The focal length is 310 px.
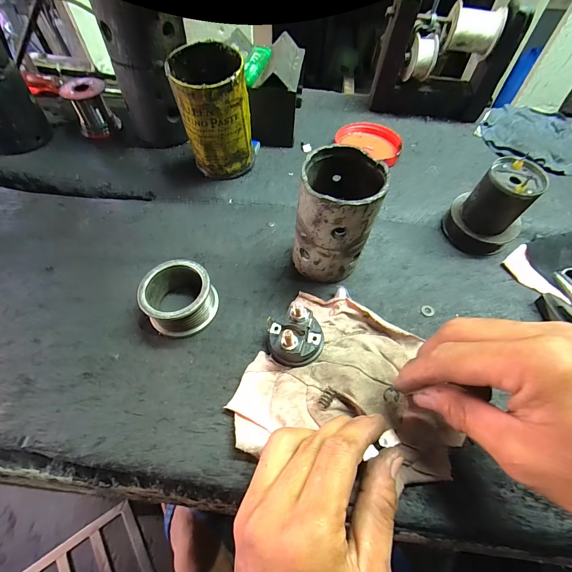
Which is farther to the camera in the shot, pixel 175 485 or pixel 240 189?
pixel 240 189

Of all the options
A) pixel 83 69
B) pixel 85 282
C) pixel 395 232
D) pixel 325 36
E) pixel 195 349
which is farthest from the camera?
pixel 325 36

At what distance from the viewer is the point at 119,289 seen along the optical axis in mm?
307

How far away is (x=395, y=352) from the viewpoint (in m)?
0.256

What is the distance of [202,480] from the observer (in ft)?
0.701

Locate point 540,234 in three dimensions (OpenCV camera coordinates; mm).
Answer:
(297, -60, 358)

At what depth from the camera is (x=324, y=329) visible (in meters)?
0.273

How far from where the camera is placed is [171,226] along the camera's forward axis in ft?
1.138

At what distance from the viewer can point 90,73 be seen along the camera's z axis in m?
0.508

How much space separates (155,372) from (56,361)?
3.37 inches

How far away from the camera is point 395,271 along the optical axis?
0.318 m

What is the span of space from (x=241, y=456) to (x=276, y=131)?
0.380m

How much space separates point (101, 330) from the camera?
0.280m

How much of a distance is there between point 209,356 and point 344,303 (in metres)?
0.131

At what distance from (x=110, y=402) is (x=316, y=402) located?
0.535ft

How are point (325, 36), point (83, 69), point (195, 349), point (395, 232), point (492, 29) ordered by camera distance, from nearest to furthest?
point (195, 349), point (395, 232), point (492, 29), point (83, 69), point (325, 36)

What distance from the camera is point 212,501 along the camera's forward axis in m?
0.226

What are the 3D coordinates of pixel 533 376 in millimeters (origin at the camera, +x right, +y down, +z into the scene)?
(110, 40, 135)

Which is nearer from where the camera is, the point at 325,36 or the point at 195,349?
the point at 195,349

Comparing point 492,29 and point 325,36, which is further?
point 325,36

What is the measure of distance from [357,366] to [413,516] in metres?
0.102

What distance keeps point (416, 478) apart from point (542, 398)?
111 millimetres

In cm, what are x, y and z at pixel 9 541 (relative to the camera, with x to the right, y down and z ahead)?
(-74.8, 69.1, 82.1)
